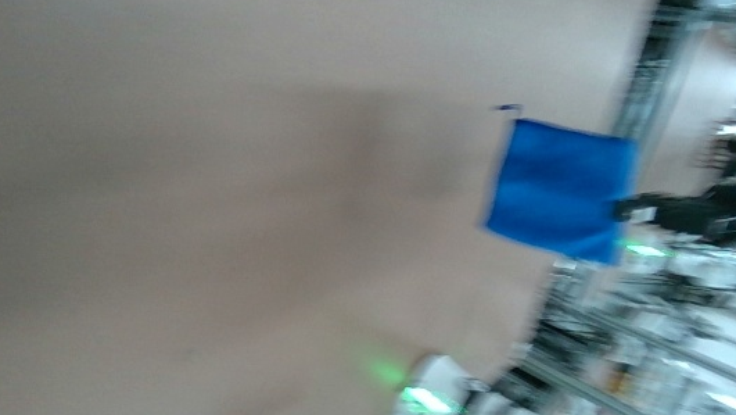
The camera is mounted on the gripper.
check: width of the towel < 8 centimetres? No
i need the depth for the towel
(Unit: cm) About 67.2 centimetres
